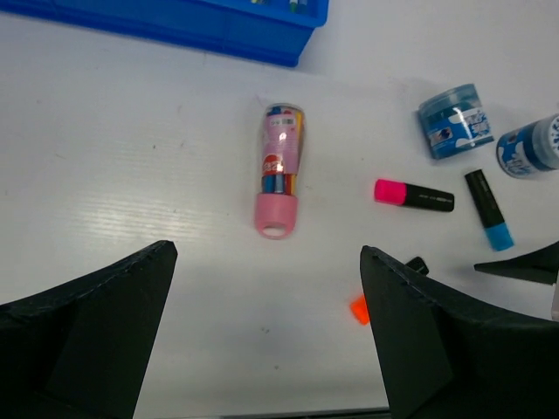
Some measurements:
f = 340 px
Operator: will need to grip the pink-ended marker located at x=393, y=192, how wide is it
[centimetres]
Robot: around 2.6 centimeters
Operator: How far is the pink-ended marker located at x=393, y=192 from the blue-ended marker located at x=492, y=218, in centimetres?
Robot: around 14.2 centimeters
